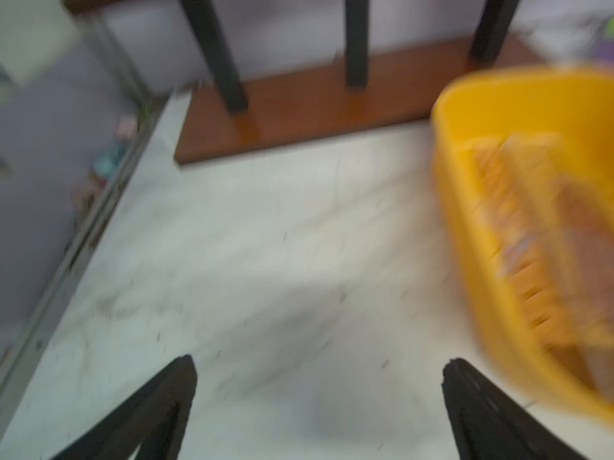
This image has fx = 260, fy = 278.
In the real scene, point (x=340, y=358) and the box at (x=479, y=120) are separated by 266 mm, point to point.
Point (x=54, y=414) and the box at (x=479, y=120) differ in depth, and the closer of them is point (x=54, y=414).
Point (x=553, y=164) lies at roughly 246 mm from the camera.
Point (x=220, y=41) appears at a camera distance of 291 mm.
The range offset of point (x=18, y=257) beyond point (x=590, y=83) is 69 mm.
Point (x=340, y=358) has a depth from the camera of 193 mm.
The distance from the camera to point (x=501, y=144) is 272 mm.
